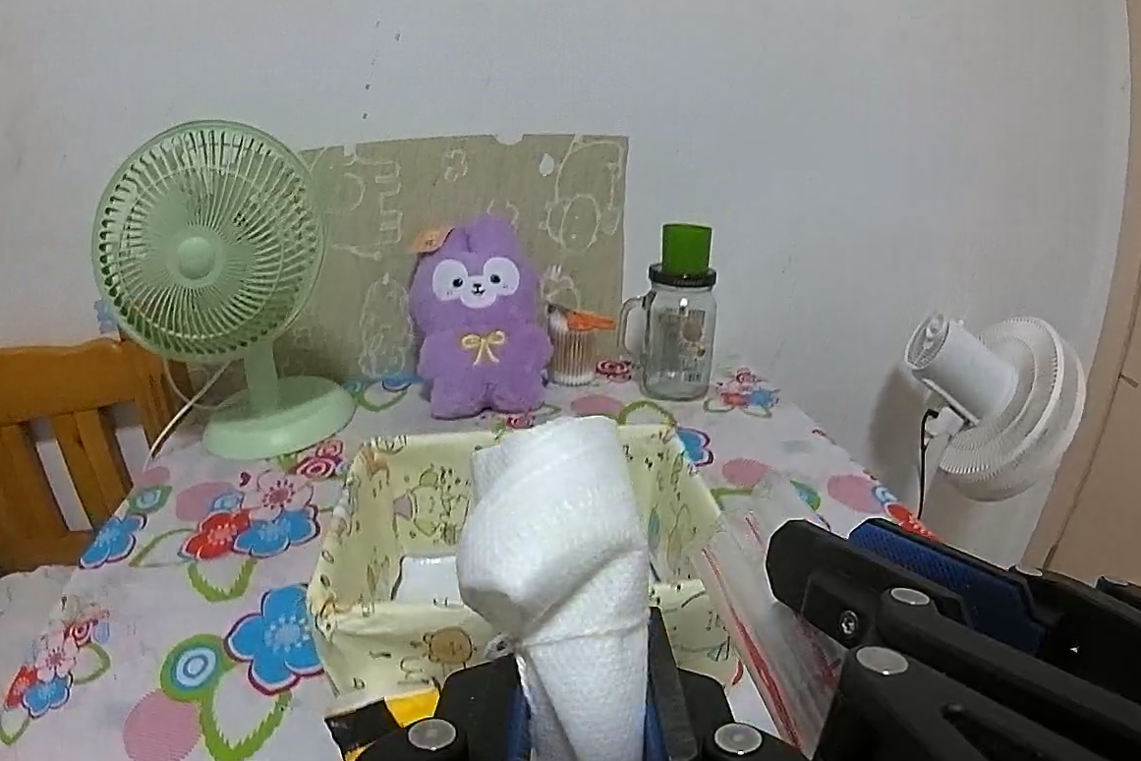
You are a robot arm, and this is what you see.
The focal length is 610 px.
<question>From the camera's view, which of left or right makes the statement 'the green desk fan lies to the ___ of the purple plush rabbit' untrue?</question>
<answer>right</answer>
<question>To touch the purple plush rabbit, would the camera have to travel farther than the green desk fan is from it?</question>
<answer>yes</answer>
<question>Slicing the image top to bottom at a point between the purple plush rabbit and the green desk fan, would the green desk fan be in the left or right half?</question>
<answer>left</answer>
